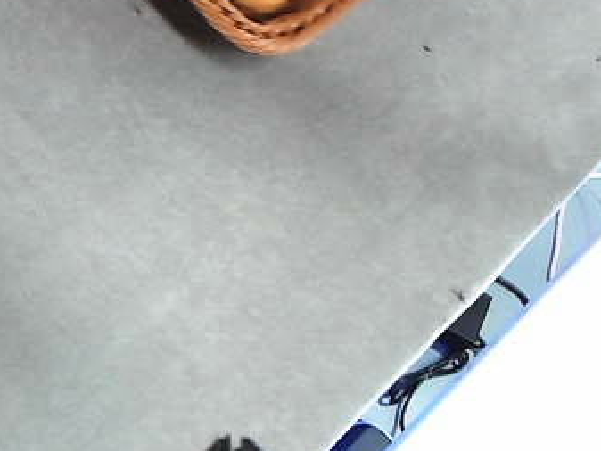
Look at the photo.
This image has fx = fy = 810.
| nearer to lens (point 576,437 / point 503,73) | point 576,437 |
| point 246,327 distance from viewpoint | 17in |
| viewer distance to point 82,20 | 18in |
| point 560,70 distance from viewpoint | 22in |
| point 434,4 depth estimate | 21in |
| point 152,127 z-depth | 18in |
